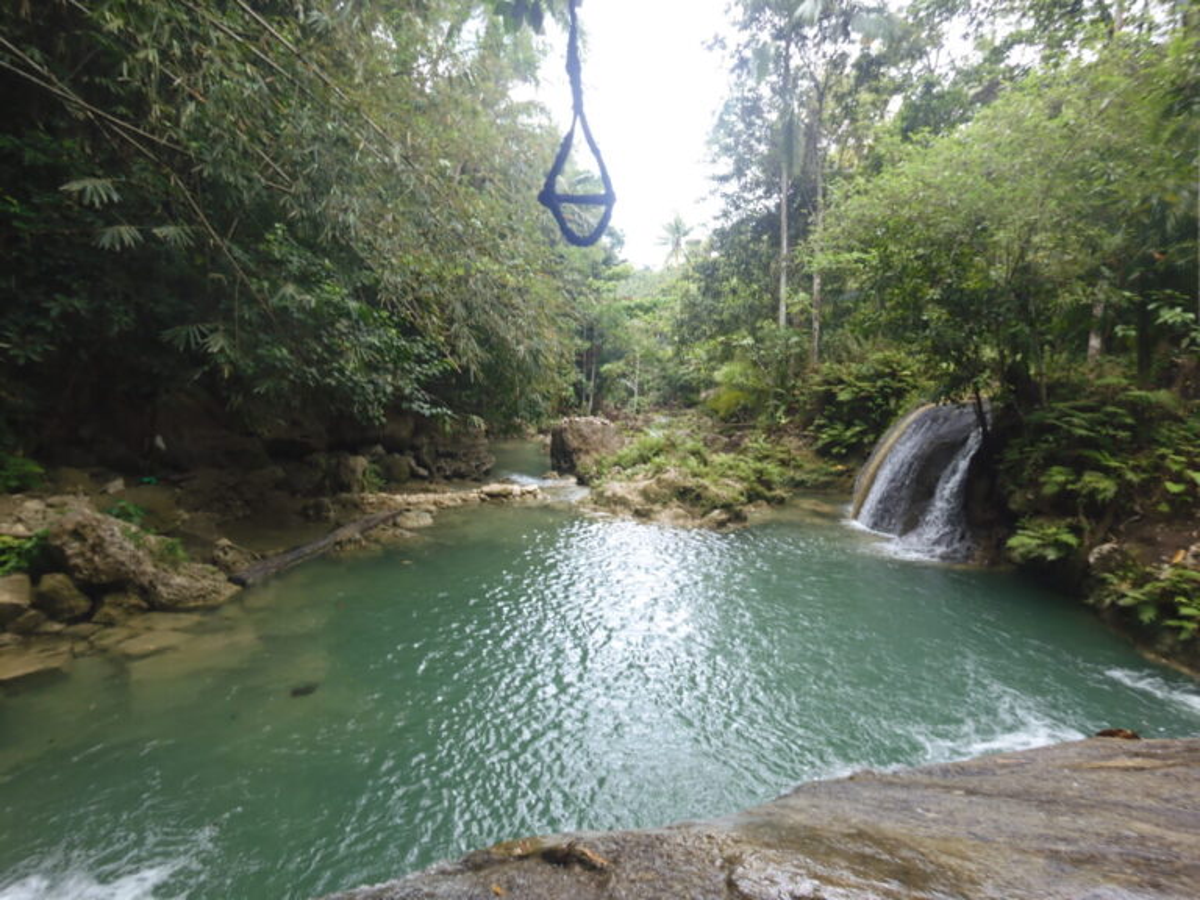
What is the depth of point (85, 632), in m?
4.787
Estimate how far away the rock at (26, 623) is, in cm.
465.6
